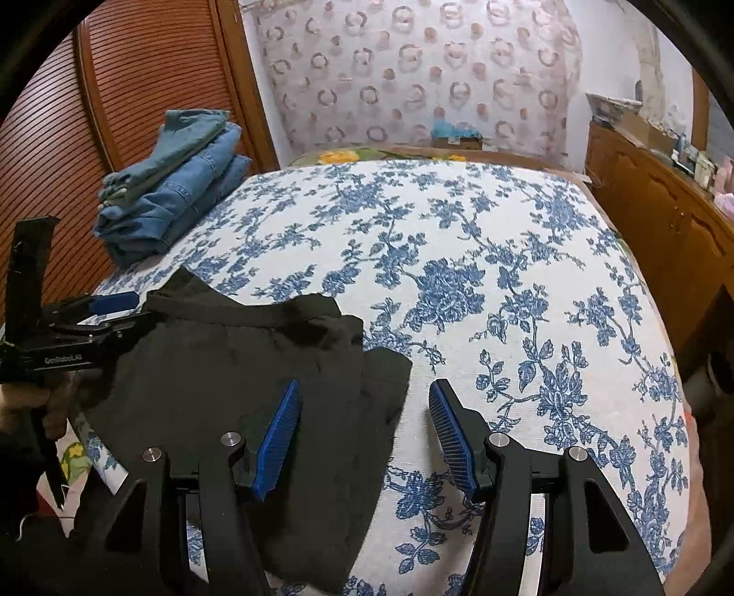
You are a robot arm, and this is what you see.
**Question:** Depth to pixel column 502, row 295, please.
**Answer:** 7.0 in

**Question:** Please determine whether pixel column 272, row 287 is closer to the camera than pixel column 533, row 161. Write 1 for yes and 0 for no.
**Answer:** 1

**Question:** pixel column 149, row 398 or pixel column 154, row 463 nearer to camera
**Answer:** Pixel column 154, row 463

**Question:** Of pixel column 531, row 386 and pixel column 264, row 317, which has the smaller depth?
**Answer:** Pixel column 531, row 386

